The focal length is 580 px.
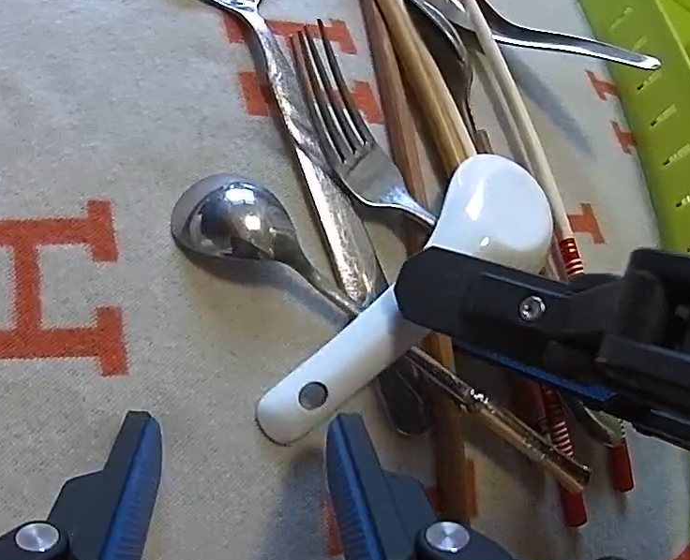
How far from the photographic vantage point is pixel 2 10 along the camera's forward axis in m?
0.14

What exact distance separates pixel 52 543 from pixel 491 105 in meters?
0.20

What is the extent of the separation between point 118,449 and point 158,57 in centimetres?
11.5

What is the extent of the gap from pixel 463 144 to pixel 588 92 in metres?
0.11

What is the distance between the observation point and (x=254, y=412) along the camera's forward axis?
135mm

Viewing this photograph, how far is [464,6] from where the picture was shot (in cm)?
21.0

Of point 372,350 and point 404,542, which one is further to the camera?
point 372,350

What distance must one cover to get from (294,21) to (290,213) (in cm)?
7.5

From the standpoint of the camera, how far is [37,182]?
130 mm

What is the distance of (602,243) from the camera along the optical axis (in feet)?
0.69

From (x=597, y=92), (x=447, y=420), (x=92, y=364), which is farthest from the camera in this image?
(x=597, y=92)

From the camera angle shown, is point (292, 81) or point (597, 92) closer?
point (292, 81)

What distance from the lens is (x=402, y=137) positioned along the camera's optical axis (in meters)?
0.18

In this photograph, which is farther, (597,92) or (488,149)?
(597,92)

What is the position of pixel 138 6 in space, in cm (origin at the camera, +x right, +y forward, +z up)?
(-6.3, 16.0, 8.8)

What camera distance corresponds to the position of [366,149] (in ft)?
0.56

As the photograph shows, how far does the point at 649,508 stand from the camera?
0.18 meters

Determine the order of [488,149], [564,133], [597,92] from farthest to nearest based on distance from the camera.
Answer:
[597,92] > [564,133] > [488,149]

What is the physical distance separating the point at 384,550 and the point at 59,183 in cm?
11.5

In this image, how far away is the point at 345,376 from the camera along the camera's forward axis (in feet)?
0.44

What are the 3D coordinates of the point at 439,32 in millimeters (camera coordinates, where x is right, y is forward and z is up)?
(36, 194, 88)

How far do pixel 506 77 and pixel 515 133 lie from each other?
2.1 centimetres

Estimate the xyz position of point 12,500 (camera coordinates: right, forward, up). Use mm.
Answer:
(-71, 105, -50)
